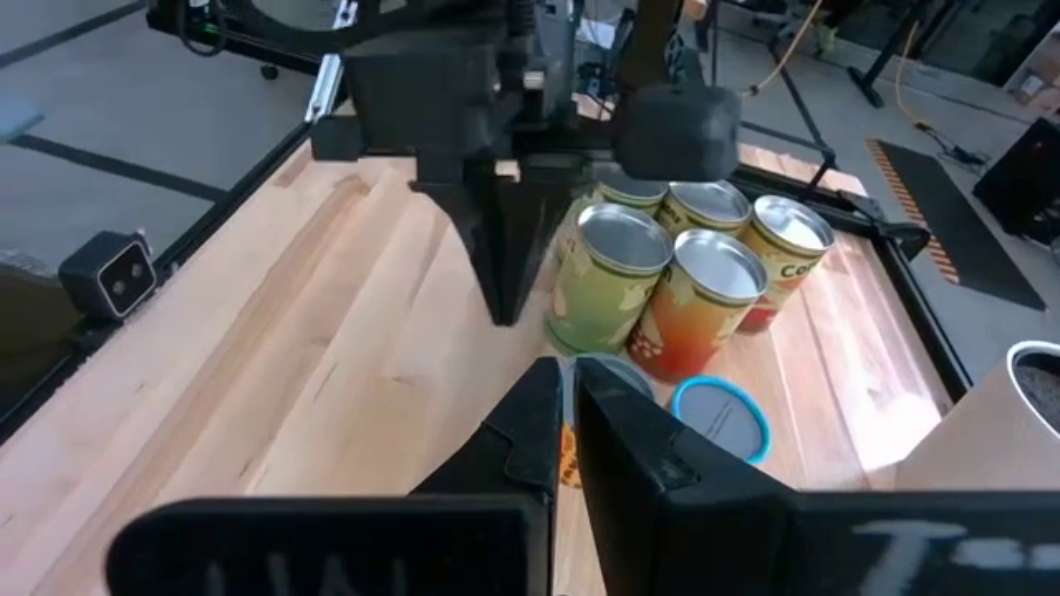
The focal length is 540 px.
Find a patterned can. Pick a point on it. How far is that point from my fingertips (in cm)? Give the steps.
Where the fingertips would meet: at (579, 386), depth ≈ 10.9 cm
Patterned can: at (708, 206), depth ≈ 41.2 cm
Forward = object depth - fingertip depth = 41.2 - 10.9 = 30.3 cm
Right of the fingertips ≈ 12.8 cm
Down from the fingertips ≈ -8.6 cm
Total distance = √(forward² + right² + down²) = √(30.3² + 12.8² + (-8.6)²) = 34.0 cm
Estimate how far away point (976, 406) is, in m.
0.388
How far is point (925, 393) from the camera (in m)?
0.535
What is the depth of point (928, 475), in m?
0.416
